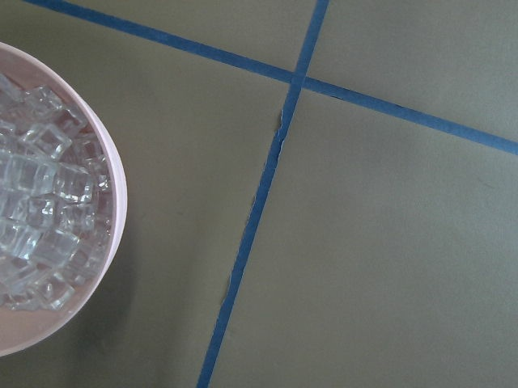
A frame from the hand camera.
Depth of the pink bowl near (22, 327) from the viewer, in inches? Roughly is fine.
The depth is 10in.
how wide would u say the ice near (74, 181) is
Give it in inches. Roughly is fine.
I'd estimate 1in.
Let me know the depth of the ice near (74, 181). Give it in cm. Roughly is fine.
27cm or so.
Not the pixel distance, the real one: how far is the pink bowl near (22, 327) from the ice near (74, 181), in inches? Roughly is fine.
The distance is about 4in.
